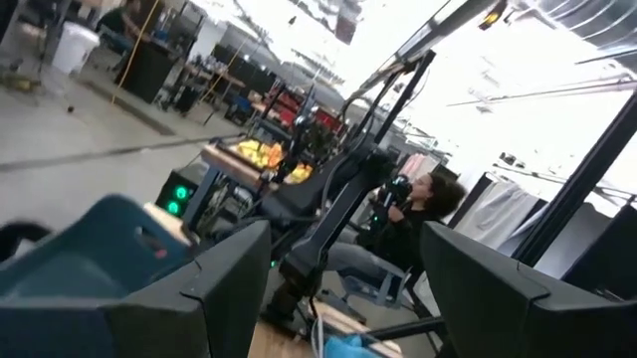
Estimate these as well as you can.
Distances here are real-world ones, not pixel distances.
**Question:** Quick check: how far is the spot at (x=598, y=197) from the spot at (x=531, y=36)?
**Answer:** 1.95 m

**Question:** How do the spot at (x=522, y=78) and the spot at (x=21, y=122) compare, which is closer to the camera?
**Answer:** The spot at (x=21, y=122)

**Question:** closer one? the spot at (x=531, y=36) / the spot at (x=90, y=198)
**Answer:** The spot at (x=90, y=198)

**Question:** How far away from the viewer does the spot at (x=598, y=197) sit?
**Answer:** 3.53 m

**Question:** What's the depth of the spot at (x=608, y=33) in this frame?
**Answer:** 2.02 m

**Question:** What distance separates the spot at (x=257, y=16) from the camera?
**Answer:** 5.21 m

